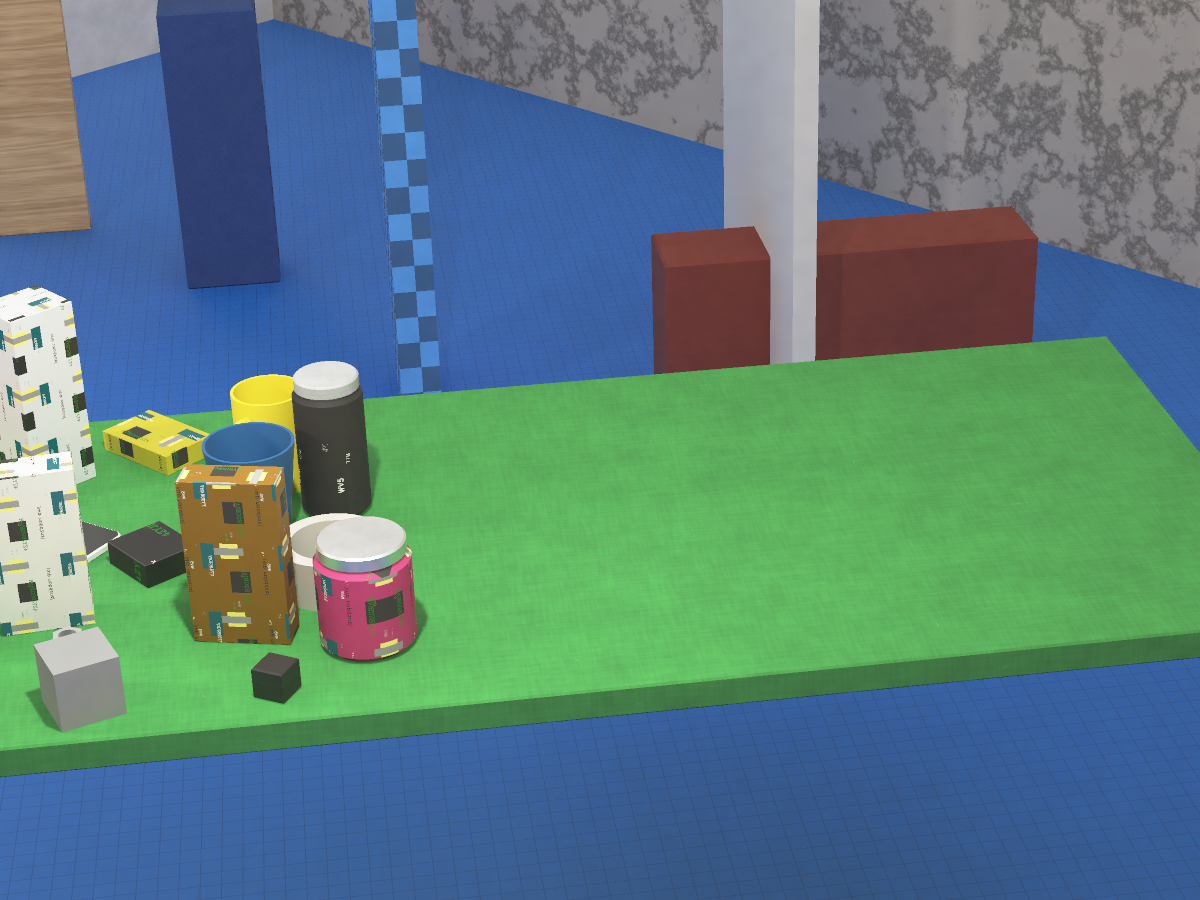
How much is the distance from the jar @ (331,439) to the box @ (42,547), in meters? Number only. 0.31
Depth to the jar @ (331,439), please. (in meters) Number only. 2.30
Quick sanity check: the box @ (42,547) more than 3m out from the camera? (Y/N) N
